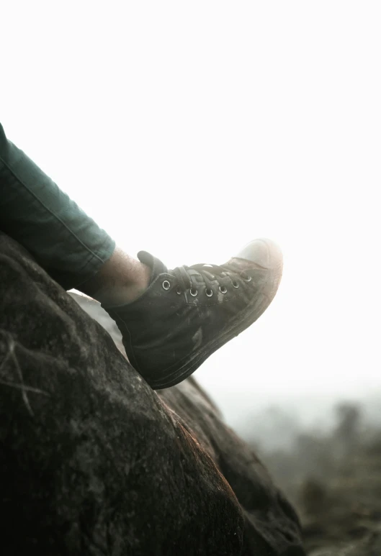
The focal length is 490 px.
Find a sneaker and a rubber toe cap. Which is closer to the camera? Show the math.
Sneaker: pixel (195, 311), depth: about 62.6 cm
Rubber toe cap: pixel (262, 253), depth: about 72.4 cm
Comparison: 62.6 < 72.4
Closer: sneaker
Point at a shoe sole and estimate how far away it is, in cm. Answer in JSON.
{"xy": [232, 330], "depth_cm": 67.2}
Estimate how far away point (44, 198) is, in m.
0.53
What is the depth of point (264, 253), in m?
0.72
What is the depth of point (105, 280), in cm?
57.1
